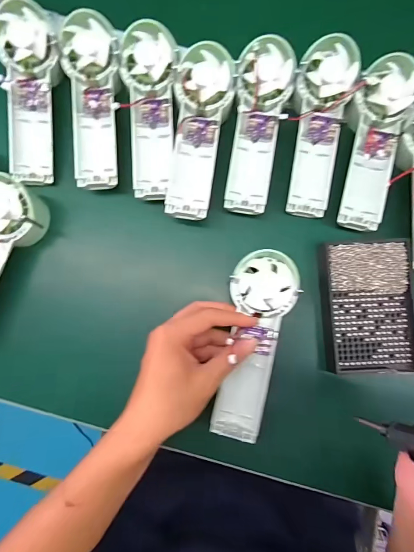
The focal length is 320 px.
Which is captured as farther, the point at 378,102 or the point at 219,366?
the point at 378,102

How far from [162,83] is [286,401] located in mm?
390

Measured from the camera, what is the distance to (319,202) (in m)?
0.349

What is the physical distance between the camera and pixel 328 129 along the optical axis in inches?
13.55

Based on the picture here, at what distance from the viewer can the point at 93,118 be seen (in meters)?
0.355

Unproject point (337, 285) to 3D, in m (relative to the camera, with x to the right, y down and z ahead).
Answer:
(0.137, 0.010, 0.339)

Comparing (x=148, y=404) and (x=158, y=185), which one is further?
(x=158, y=185)

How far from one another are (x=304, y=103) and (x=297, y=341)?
272mm

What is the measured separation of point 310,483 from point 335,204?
0.307m

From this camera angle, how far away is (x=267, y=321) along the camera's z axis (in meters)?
0.319

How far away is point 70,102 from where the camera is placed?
0.346 m

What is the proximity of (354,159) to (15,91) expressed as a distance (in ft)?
1.200

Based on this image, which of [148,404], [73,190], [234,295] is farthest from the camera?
[73,190]

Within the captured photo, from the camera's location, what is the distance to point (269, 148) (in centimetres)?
34.7

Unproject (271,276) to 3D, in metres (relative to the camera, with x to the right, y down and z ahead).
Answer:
(0.061, 0.000, 0.308)

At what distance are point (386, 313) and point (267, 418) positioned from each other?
182mm

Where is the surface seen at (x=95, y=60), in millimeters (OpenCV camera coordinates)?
(-115, -221, 332)

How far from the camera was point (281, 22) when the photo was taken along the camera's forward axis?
2.804ft

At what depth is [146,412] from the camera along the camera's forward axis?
26.9 centimetres

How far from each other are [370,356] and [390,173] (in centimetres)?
19.0

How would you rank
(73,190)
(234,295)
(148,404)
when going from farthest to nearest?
(73,190) → (234,295) → (148,404)

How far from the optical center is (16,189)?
325mm

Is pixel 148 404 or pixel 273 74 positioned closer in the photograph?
pixel 148 404
